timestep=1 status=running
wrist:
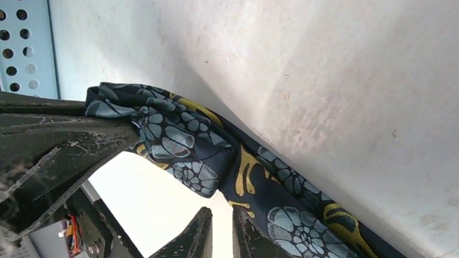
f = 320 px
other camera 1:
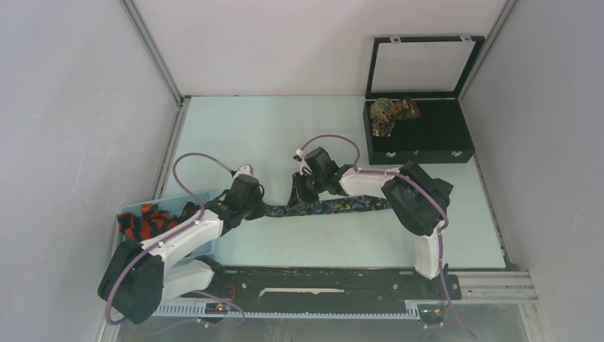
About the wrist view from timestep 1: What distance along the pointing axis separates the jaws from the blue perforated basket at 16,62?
6.4 inches
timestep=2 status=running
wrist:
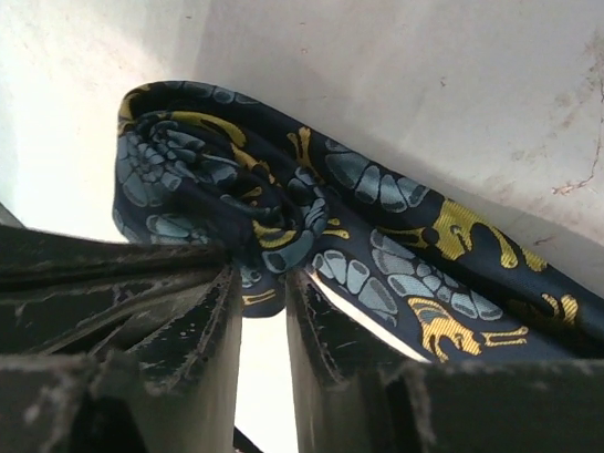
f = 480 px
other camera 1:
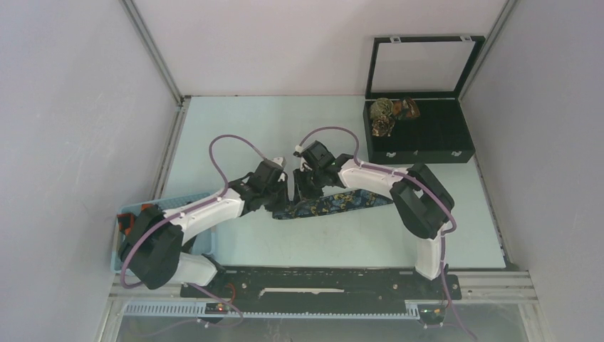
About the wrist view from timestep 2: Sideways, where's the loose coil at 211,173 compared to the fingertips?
0.6 inches to the left
